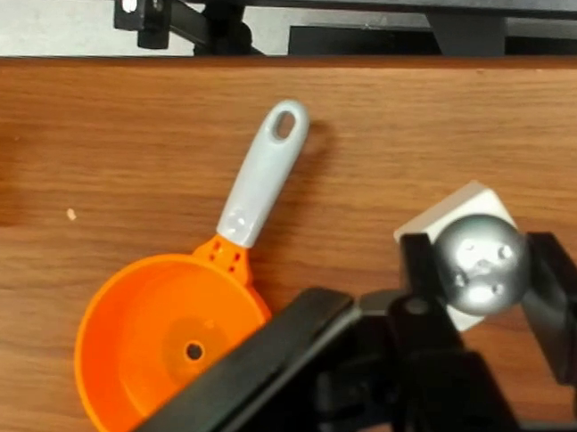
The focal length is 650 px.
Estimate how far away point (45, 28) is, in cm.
115.0
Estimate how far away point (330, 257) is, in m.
0.294
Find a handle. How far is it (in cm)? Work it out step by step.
Location: (273, 154)
Opposite edges: (243, 161), (283, 181)
Size in the image = √((283 - 243)² + (181 - 161)²) = 45 px
Actual size ≈ 1.8 cm
Depth = focal length × actual size / size in the image = 650 × 1.8 / 45 = 26.0 cm
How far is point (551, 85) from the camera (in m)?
0.272
